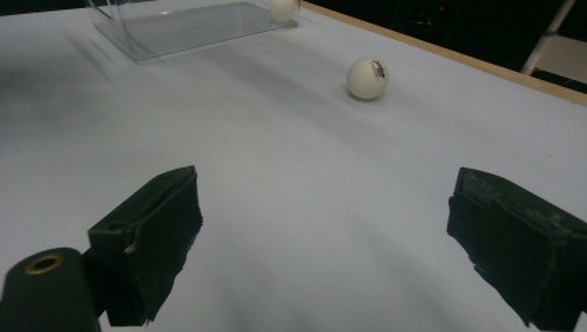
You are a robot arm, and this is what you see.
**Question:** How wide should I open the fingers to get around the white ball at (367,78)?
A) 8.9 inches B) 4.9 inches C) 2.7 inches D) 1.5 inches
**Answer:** D) 1.5 inches

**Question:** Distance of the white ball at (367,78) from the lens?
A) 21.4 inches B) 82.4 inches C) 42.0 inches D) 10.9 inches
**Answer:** D) 10.9 inches

